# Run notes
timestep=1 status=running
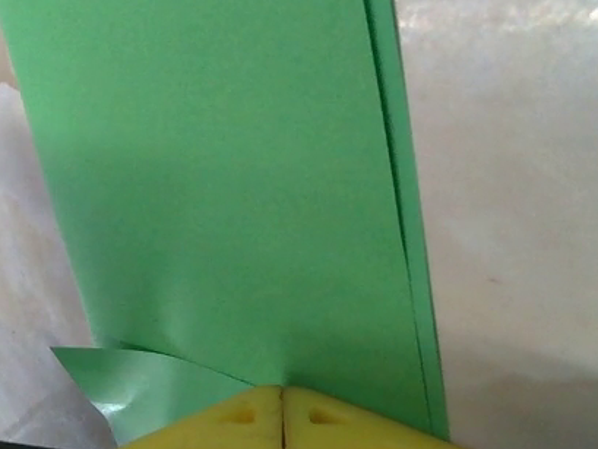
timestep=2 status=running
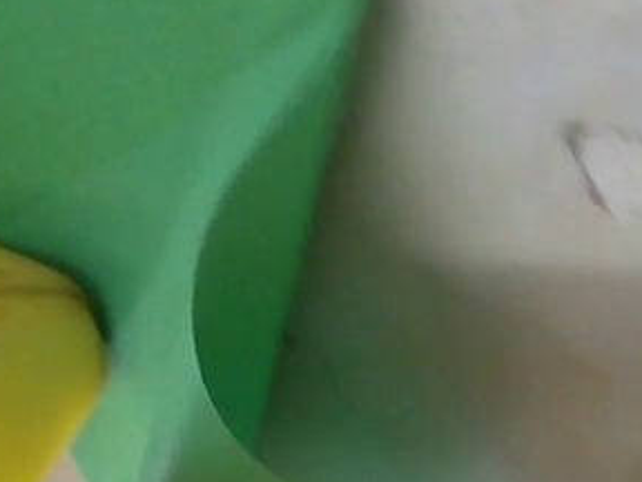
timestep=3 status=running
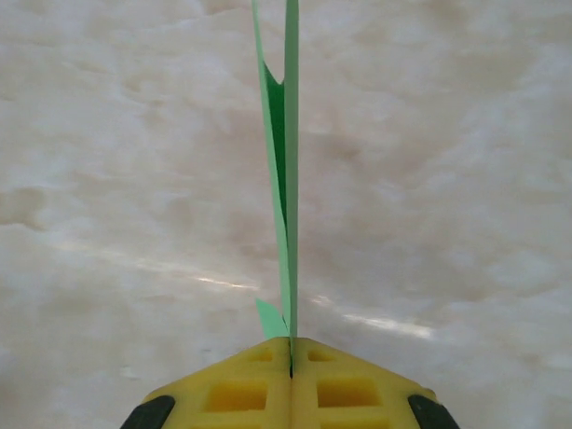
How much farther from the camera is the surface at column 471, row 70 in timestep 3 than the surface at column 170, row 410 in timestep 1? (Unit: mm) 122 millimetres.
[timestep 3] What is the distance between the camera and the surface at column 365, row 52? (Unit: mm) 254 millimetres.
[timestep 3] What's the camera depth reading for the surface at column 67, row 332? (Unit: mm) 221 millimetres.
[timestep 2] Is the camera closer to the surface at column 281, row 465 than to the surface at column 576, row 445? No.
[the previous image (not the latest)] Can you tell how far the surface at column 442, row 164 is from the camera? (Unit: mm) 82 millimetres.
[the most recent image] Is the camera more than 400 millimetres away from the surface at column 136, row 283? No.
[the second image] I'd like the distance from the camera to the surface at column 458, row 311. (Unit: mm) 87 millimetres.
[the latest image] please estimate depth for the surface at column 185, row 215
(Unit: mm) 234 millimetres.
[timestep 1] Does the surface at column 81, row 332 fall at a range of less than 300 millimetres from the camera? Yes.
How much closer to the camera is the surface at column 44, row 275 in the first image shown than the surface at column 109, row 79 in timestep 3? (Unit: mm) 88 millimetres.
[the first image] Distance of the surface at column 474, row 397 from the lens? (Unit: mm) 69 millimetres.
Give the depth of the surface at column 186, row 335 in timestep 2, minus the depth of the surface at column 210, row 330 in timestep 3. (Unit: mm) -113 millimetres.
